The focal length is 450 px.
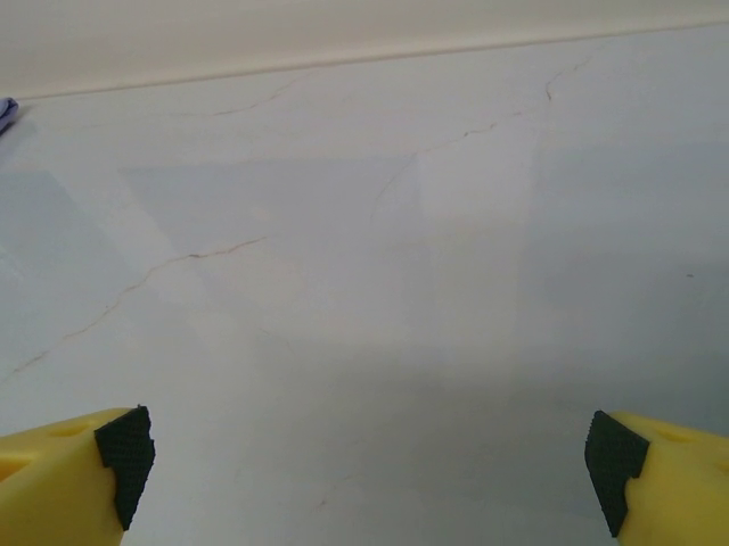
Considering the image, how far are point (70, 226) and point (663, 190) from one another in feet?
1.216

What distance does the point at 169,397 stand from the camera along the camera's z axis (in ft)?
0.670

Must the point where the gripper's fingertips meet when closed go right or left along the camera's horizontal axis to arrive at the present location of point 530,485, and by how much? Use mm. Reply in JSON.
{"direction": "right", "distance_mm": 56}

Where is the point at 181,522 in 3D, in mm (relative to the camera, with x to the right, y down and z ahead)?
(-68, 94, 167)

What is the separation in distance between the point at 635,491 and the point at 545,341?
0.111 metres

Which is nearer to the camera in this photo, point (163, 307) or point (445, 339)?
point (445, 339)

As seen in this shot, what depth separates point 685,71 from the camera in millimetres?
290

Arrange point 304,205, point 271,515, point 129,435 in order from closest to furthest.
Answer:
point 129,435, point 271,515, point 304,205

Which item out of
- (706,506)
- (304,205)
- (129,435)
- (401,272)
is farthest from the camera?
(304,205)

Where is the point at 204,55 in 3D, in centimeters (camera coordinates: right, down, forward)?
(-16.2, -22.3, 45.5)

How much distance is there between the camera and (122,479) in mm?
85

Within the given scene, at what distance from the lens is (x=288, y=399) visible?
0.192m

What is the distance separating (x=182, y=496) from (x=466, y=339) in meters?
0.131

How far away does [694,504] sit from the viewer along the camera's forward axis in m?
0.065

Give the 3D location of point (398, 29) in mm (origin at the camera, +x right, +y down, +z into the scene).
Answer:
(32, -218, 397)

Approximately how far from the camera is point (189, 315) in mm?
235

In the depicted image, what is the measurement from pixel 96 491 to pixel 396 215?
202mm

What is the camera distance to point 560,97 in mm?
299

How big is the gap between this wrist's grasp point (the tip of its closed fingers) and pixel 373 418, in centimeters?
8.9

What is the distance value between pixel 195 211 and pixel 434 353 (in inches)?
7.50

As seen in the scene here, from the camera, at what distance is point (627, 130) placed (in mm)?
264

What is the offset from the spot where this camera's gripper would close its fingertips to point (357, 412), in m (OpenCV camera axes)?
(-0.003, 0.023, 0.088)

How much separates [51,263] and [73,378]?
0.347 feet

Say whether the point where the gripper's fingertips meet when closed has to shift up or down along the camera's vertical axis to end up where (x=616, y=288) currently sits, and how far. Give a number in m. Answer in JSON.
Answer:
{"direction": "up", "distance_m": 0.027}

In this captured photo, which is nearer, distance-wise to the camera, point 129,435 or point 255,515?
point 129,435

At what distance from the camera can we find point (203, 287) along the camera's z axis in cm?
24.7

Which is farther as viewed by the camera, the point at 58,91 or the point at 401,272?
the point at 58,91
